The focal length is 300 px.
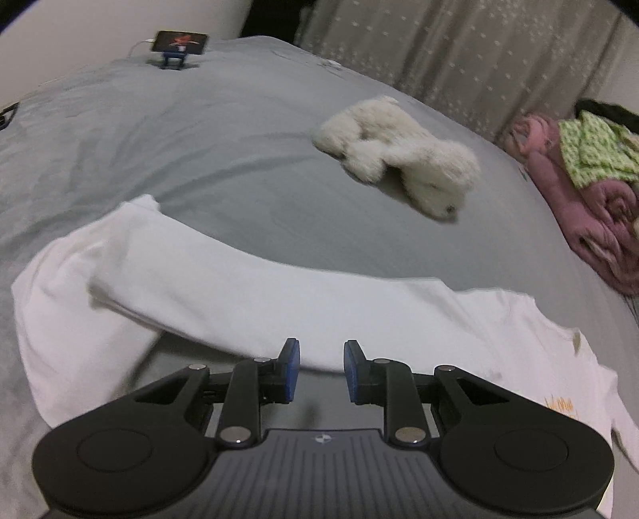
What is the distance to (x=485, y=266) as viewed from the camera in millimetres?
401

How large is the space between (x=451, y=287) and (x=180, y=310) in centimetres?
29.6

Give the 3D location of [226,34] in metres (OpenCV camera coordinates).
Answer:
(-0.664, -1.679, 1.468)

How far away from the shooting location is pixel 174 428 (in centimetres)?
5.7

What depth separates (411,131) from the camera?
0.423 m

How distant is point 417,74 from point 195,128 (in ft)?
6.594

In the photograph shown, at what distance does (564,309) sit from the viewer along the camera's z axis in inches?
16.70

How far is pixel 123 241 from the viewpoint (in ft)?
0.563

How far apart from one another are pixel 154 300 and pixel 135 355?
0.039 m

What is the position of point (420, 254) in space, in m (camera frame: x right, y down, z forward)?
(0.123, -0.029, 0.359)

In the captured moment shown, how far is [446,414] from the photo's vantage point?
0.075m

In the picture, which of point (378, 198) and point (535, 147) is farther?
point (535, 147)

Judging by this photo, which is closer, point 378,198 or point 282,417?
point 282,417

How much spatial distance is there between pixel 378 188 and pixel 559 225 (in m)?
0.774

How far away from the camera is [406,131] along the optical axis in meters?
0.426

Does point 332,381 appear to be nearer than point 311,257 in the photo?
Yes

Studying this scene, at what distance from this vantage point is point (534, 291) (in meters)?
0.415
